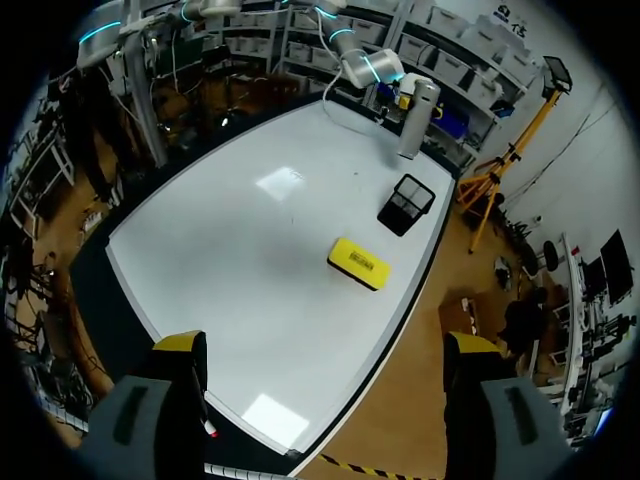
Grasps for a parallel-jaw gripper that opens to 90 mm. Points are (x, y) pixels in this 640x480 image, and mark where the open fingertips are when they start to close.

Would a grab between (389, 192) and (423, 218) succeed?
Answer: Yes

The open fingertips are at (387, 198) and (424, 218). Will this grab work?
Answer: Yes

